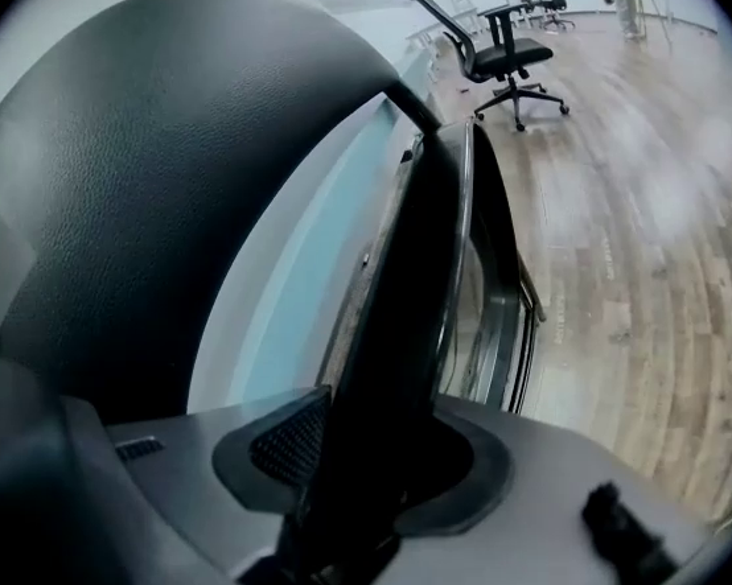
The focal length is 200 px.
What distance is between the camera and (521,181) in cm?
78.6

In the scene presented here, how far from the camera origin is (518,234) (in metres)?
0.724

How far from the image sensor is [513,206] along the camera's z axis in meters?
0.777

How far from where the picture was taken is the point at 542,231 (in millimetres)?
659

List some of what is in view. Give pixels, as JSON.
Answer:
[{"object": "folded seat", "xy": [411, 310]}, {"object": "black office chair", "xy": [504, 38]}, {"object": "curved backrest", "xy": [132, 180]}]
